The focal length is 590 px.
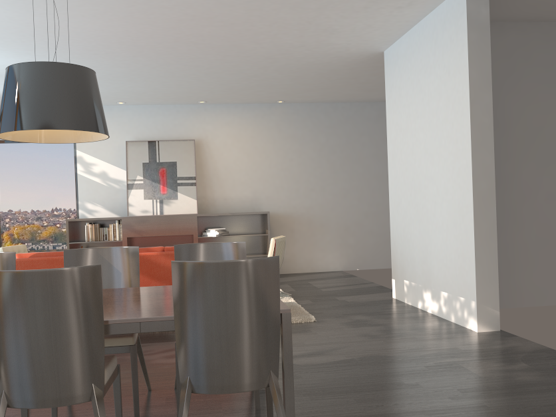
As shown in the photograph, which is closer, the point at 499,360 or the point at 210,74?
the point at 499,360

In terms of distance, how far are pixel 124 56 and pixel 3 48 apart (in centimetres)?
137

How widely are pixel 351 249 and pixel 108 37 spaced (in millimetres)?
6200

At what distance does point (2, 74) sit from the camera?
793 centimetres

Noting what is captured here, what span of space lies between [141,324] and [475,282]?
3627mm

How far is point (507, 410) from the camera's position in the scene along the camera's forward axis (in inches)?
130

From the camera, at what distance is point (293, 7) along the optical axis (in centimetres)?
580

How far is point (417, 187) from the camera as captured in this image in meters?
6.63

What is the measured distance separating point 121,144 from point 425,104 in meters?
6.02

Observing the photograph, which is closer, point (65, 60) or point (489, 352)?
point (489, 352)

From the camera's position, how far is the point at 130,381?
163 inches

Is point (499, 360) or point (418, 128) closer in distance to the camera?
point (499, 360)

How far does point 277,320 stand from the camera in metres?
2.60

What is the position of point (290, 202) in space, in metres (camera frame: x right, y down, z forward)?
(0.24, -0.11, 10.91)

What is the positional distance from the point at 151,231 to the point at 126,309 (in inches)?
281

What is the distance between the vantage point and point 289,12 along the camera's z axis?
5933mm

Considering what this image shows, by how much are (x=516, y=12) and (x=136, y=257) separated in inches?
190

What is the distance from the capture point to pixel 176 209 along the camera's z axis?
10255 millimetres

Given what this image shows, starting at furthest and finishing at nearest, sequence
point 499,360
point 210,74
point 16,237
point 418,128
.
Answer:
point 16,237
point 210,74
point 418,128
point 499,360

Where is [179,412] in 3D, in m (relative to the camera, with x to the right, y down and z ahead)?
(-0.42, 0.88, 2.53)

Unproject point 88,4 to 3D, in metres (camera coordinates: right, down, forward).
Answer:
(-1.76, -1.89, 5.48)

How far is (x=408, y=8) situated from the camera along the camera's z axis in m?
5.96

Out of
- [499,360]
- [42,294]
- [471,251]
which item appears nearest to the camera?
[42,294]
